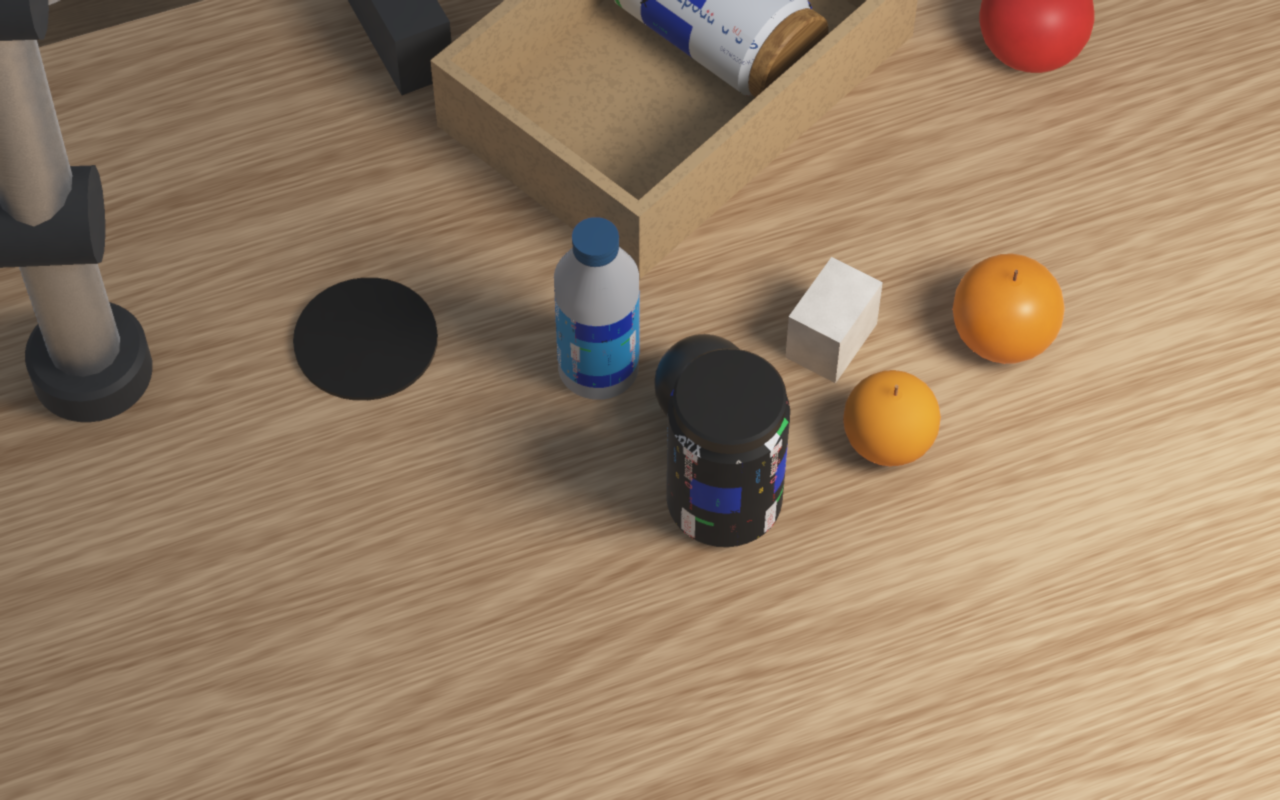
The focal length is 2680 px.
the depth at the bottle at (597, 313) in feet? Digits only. 5.7
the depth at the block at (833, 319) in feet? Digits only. 5.9
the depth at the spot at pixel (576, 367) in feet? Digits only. 5.9
